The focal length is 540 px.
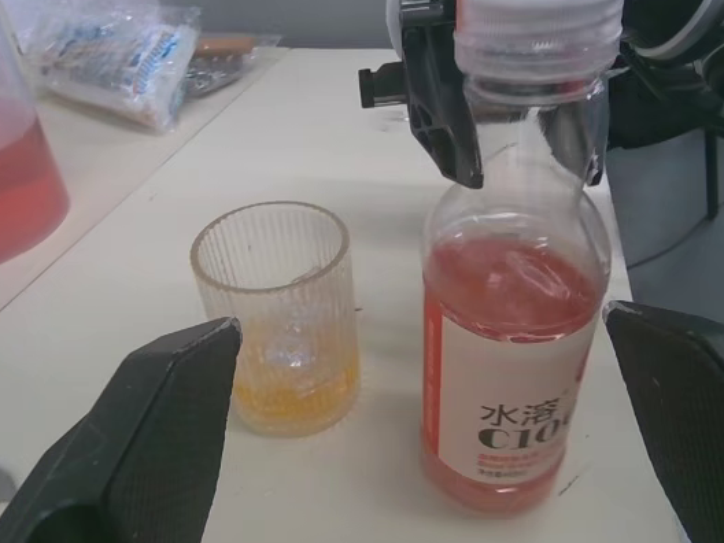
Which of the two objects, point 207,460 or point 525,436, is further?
point 525,436

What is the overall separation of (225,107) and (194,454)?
0.58 meters

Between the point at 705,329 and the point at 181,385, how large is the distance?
0.241ft

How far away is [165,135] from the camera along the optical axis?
55.4cm

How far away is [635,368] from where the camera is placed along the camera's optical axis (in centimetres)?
8.8

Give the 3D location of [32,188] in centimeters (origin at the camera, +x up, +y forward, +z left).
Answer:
(6.0, 39.3, 23.8)

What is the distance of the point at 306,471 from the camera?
9.82 inches

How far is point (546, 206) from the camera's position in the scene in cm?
16.1

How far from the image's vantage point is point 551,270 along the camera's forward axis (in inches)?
6.48

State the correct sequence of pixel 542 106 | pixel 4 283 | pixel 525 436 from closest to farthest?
1. pixel 542 106
2. pixel 525 436
3. pixel 4 283

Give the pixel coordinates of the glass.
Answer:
(273,320)

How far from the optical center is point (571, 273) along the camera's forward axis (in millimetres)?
164

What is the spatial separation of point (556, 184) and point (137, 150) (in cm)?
47.6

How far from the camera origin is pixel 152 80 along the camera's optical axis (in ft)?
1.76

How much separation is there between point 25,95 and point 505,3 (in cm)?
39.4

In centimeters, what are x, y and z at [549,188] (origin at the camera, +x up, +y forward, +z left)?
(2.4, 15.7, -5.5)

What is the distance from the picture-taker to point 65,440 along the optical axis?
0.203 feet

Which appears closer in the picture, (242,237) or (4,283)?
(242,237)
